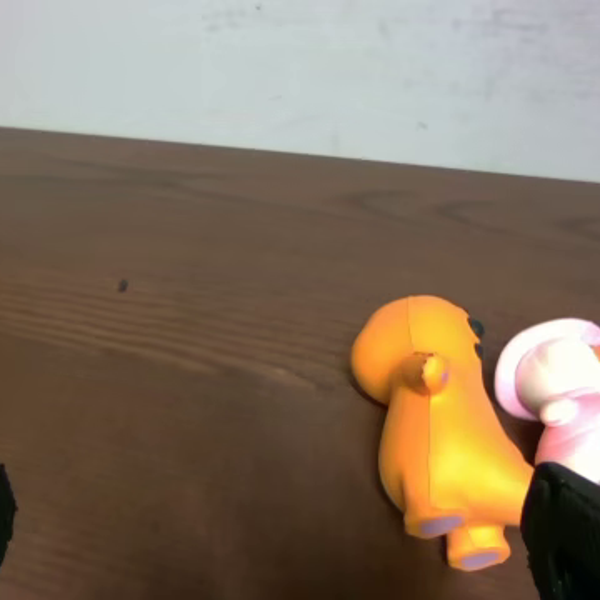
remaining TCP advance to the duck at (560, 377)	16.3 cm.
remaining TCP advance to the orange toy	9.8 cm.
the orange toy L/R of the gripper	Right.
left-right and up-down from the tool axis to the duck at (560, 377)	Right by 15.6 cm / down by 8.6 cm.
